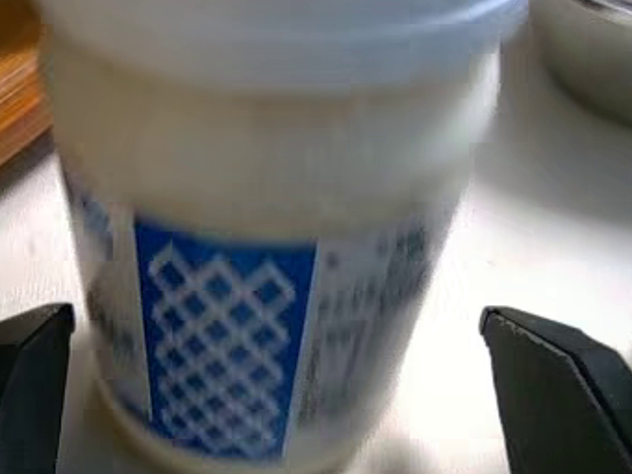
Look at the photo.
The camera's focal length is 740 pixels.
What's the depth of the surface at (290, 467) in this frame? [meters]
0.116 meters
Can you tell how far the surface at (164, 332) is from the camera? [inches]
3.8 inches
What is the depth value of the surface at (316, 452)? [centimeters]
11.6 centimeters
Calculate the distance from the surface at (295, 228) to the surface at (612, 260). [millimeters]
115 millimeters
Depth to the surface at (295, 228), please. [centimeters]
8.2 centimeters
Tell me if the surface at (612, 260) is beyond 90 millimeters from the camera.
Yes
